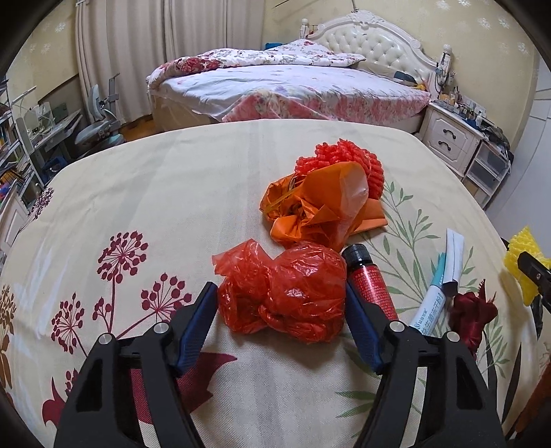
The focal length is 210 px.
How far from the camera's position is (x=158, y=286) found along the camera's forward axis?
0.431ft

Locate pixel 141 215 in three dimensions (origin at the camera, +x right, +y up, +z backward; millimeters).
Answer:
(-134, 16, -174)

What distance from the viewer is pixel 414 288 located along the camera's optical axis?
0.442 ft

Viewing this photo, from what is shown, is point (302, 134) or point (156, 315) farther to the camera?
point (302, 134)

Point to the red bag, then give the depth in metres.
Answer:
(286, 293), 0.094 metres

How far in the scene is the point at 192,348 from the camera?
7.3 cm

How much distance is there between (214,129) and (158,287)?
0.26 metres

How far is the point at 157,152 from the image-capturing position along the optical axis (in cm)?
25.2

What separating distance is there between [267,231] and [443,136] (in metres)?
1.86

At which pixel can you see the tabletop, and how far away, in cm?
(172, 193), 19.5 cm

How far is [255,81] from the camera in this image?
55.7cm

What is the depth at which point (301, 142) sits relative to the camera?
26.3 centimetres

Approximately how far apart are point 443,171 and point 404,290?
0.799ft

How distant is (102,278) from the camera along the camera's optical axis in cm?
12.8

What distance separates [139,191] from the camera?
197mm

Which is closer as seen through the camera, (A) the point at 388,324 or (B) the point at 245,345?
(A) the point at 388,324

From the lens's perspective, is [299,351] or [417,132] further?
[417,132]

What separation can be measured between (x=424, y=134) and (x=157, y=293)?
1.97 metres

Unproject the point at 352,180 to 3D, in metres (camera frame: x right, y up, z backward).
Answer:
(0.039, 0.027, -0.105)
